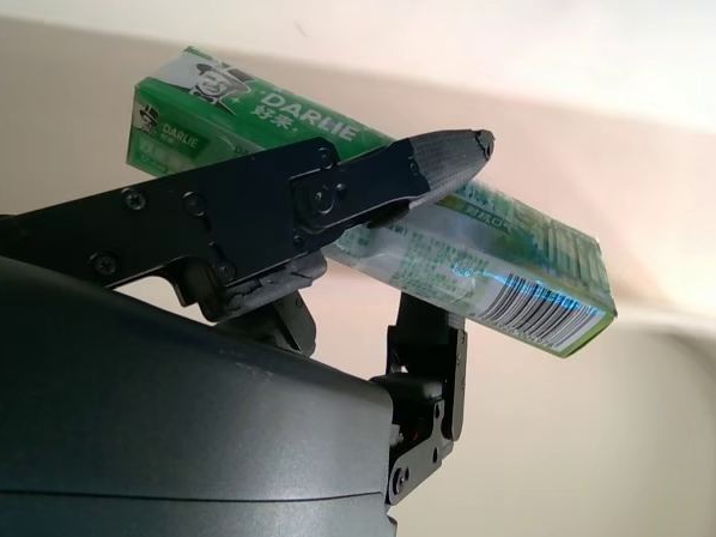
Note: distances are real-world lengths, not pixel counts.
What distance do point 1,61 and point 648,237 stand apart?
31.23 inches

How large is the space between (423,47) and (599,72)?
164 mm

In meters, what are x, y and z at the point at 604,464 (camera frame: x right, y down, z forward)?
(0.338, 0.269, 0.640)

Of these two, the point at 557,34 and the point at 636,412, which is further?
the point at 636,412

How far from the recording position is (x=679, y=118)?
48.6 centimetres

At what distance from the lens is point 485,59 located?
0.436 meters

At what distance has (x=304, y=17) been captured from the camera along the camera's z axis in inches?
16.07

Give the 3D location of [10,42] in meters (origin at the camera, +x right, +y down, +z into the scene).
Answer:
(-0.320, -0.207, 0.430)

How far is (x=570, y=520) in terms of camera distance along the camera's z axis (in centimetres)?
62.1

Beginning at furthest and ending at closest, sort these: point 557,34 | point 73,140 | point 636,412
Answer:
point 636,412
point 73,140
point 557,34

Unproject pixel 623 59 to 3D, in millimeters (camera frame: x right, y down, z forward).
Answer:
(228, -180, 400)

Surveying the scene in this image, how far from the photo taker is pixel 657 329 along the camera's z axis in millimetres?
660

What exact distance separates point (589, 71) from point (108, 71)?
1.499 feet

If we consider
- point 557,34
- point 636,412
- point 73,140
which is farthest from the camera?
point 636,412

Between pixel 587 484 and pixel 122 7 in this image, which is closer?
pixel 122 7

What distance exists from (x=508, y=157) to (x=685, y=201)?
0.246 metres

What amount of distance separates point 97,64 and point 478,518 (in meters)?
0.692

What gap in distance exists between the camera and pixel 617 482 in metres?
0.634

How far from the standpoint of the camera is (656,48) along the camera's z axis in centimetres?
38.0

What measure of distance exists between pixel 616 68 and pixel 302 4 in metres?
0.283

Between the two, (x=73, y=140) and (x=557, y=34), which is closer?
(x=557, y=34)

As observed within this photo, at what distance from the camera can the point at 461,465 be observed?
0.641 m

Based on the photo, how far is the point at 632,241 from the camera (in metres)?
0.668
